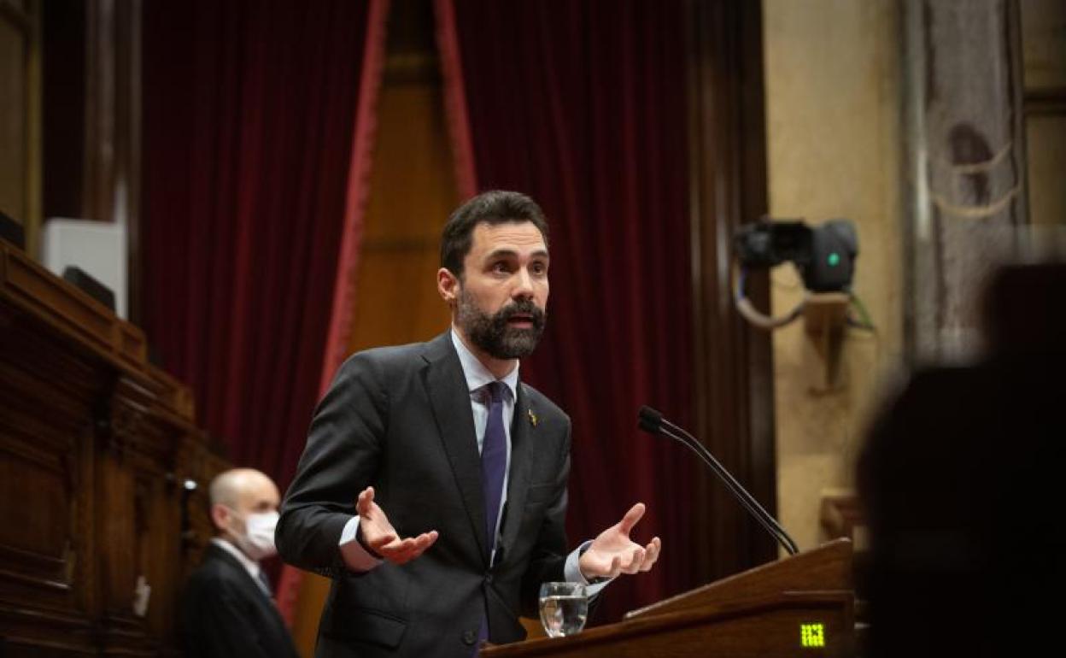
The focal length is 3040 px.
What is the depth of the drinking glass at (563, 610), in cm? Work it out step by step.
Edges: (563, 581), (563, 637)
Physical size ≈ 9.3 cm
Size in the image = 637 - 581 = 56 px
Depth = focal length * physical size / size in the image = 3040 * 9.3 / 56 = 504.9 cm
